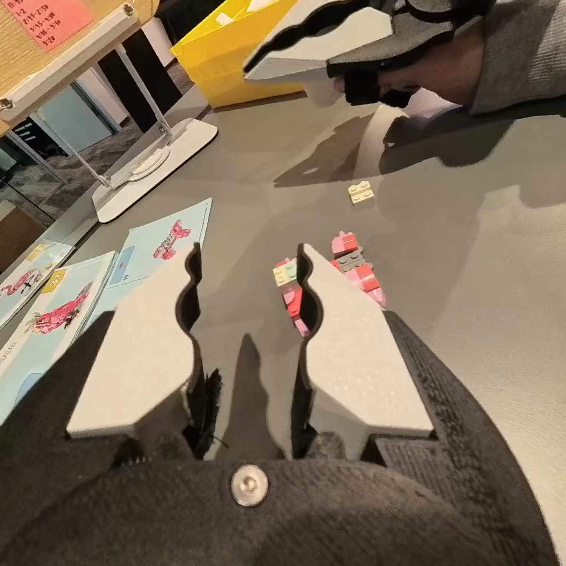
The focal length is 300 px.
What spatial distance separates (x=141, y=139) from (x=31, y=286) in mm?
365

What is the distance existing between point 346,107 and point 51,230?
51.3 centimetres

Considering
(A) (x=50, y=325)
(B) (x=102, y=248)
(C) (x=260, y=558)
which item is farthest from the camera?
(B) (x=102, y=248)

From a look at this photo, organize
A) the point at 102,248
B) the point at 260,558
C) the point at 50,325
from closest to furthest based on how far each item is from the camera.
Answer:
1. the point at 260,558
2. the point at 50,325
3. the point at 102,248

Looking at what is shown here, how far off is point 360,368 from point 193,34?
603 mm

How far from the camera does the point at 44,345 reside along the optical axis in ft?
0.972

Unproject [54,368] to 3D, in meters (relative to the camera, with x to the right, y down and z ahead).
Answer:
(-0.056, 0.021, 0.070)

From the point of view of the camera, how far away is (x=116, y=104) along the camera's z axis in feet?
11.624

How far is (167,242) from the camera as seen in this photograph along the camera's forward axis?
1.062ft

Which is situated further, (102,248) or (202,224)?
(102,248)

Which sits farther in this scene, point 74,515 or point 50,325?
point 50,325

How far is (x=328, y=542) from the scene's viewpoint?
46 mm

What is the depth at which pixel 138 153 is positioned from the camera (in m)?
0.546

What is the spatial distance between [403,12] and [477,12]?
4.0 centimetres

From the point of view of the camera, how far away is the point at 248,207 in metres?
0.303

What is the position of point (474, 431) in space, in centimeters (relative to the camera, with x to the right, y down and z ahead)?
(3.8, 3.0, 6.7)

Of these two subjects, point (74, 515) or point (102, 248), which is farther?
point (102, 248)

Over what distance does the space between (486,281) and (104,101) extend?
4.556m

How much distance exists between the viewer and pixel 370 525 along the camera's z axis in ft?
0.158

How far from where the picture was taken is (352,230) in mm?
234

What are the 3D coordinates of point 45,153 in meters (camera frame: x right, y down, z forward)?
(-3.730, -2.042, 4.360)

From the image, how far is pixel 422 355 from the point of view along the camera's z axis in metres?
0.084

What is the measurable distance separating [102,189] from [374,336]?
22.26 inches
